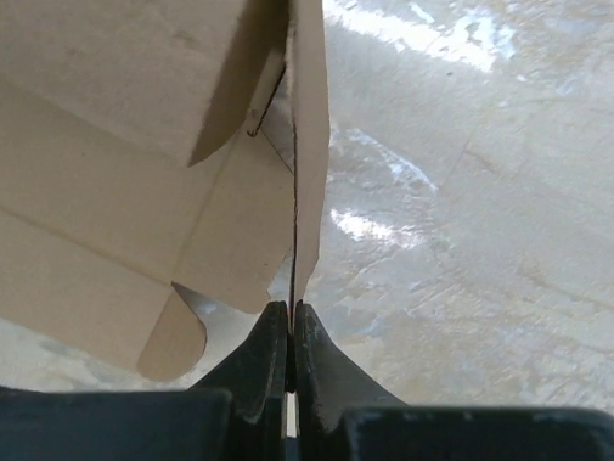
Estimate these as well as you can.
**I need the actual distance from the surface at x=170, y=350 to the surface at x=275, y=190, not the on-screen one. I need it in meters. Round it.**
Close to 0.10 meters.

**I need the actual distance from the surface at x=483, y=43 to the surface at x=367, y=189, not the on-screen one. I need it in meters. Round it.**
Close to 0.08 meters.

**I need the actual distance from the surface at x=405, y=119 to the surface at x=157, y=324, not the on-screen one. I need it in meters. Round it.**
Close to 0.15 meters.

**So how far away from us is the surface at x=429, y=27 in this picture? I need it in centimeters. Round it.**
Estimated at 20 centimeters.

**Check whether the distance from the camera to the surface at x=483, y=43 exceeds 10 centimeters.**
yes

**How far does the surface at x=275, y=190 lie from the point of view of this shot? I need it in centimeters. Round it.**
Its depth is about 21 centimeters.

